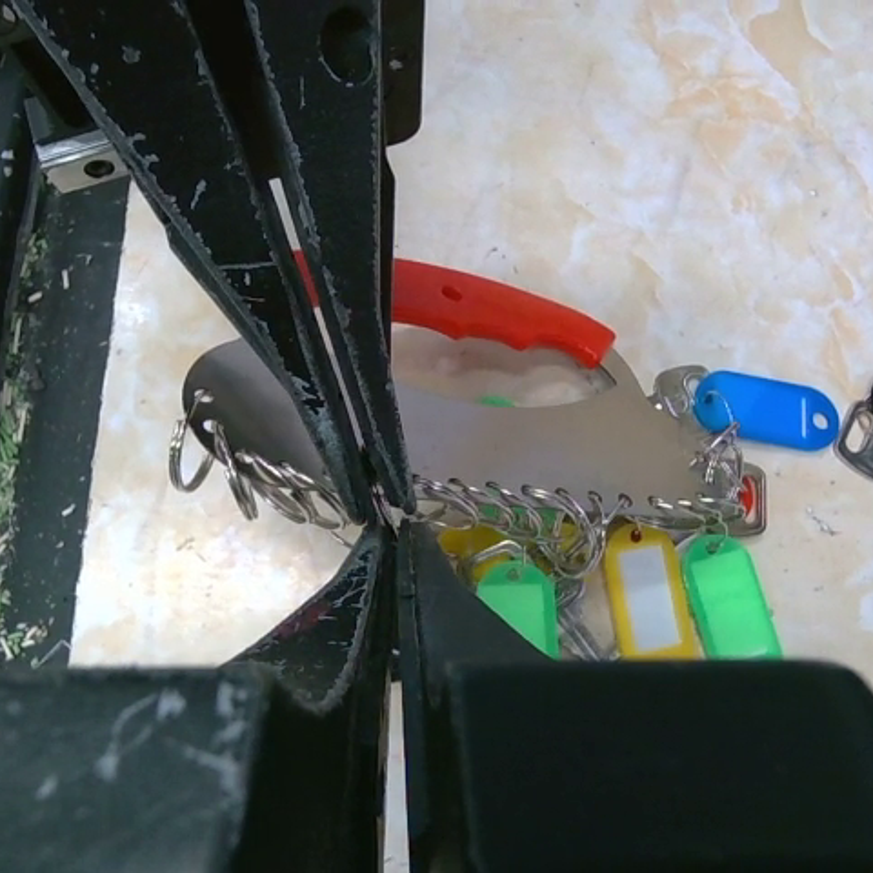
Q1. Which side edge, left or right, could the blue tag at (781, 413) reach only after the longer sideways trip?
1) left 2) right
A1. 1

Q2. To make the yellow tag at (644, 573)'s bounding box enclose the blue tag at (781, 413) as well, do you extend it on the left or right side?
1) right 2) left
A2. 1

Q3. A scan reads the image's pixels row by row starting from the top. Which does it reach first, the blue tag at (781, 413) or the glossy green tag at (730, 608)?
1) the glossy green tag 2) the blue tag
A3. 2

